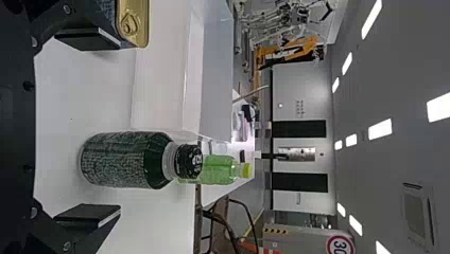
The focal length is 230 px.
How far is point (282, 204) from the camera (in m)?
7.453
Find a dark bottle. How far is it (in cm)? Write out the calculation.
Location: (128, 160)
Edges: (80, 160), (202, 160)
Span in pixels = 202 - 80 = 122 px
Actual span: about 13.6 cm
Distance = focal length * actual span / span in pixels = 230 * 13.6 / 122 = 25.6 cm
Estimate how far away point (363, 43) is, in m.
5.145
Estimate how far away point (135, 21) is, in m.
0.291
